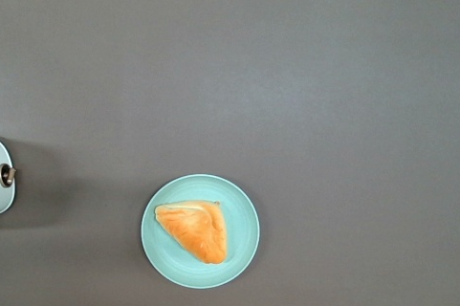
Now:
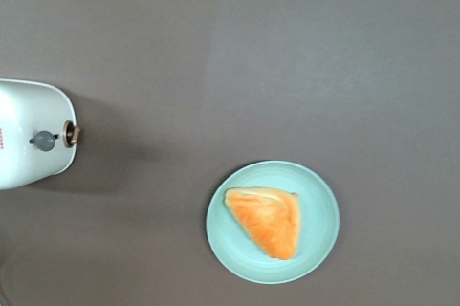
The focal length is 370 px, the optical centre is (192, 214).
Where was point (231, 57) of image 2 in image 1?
[141, 91]
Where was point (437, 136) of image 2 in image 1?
[330, 135]
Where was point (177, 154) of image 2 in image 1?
[107, 181]
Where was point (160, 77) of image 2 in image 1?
[82, 116]
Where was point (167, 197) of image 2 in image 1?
[105, 221]
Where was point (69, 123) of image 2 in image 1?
[4, 166]
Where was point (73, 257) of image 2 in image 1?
[26, 289]
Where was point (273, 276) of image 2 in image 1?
[211, 280]
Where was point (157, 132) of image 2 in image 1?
[86, 164]
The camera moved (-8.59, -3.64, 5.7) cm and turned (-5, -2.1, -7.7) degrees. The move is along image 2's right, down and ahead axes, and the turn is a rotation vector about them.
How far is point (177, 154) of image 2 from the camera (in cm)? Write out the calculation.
In image 1: (107, 181)
Lens distortion: small
Without the rotation = (107, 181) rotated by (5, 2.1, 7.7) degrees = (128, 138)
Shift in x = 128 - 177 = -49 px
Pixels from centre = 128 - 192 = -64 px
Depth = (focal length * move right - pixels from centre * move ahead) / shift = (370 * (-8.59) - (-64) * 5.7) / (-49) = (-3178.3 - (-364.8)) / (-49) = -2813.5 / (-49) = 57.4 cm
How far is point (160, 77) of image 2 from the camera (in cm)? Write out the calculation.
In image 1: (82, 116)
Lens distortion: small
Without the rotation = (82, 116) rotated by (5, 2.1, 7.7) degrees = (110, 68)
Shift in x = 110 - 160 = -50 px
Pixels from centre = 110 - 192 = -82 px
Depth = (focal length * move right - pixels from centre * move ahead) / shift = (370 * (-8.59) - (-82) * 5.7) / (-50) = (-3178.3 - (-467.4)) / (-50) = -2710.9 / (-50) = 54.2 cm
